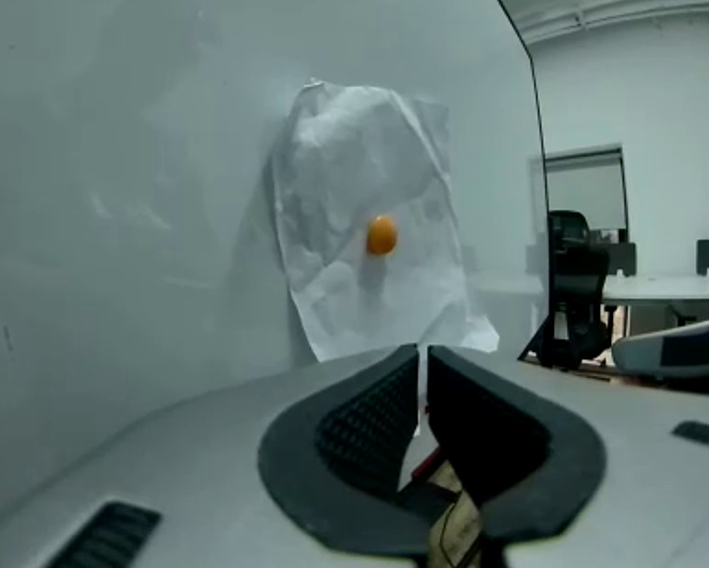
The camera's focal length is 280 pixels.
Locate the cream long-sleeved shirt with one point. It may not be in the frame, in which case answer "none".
none
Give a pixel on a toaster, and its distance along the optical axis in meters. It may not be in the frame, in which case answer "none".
none
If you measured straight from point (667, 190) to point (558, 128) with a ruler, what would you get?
1.048 metres.
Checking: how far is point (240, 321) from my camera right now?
0.154 metres.
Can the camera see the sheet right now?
Yes.
